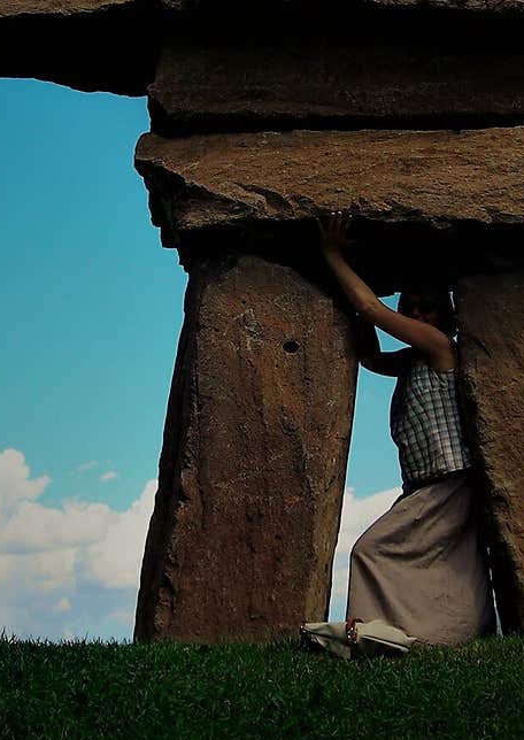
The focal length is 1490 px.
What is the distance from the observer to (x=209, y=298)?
29.1 feet

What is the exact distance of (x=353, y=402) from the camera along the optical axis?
8930mm

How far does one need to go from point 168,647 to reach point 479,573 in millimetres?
2047

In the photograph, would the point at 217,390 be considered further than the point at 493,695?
Yes

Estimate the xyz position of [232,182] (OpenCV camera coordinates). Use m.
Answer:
(-0.17, -1.11, 8.78)

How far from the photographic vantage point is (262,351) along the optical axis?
8.76 metres

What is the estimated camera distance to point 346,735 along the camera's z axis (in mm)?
6699

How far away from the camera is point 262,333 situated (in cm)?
879

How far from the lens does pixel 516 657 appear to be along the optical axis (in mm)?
7621

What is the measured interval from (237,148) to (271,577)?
256 cm

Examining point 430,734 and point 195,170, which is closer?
point 430,734

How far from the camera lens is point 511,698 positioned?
6918 millimetres

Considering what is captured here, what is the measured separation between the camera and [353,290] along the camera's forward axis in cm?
881

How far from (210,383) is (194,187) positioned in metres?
1.15

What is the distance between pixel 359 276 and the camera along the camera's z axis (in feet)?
30.1

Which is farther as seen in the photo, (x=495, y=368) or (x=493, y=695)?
(x=495, y=368)

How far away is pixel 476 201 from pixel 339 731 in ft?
11.1

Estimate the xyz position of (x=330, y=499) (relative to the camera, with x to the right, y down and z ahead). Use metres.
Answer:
(0.40, 0.75, 8.68)

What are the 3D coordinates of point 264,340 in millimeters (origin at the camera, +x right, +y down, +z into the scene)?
(17, -173, 8781)

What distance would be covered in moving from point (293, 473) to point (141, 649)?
1.35 metres

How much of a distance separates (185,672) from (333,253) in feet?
8.98
